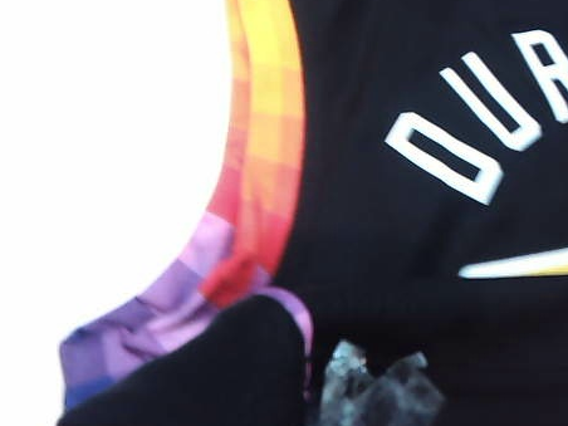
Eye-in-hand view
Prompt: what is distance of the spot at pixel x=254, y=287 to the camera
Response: 7.1 inches.

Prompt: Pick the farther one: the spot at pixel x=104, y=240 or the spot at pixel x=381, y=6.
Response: The spot at pixel x=381, y=6.

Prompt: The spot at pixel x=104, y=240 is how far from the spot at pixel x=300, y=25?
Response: 4.4 inches.

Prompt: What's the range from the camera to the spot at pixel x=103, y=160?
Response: 7.9 inches.

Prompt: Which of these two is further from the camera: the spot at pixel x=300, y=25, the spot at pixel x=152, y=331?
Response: The spot at pixel x=300, y=25.

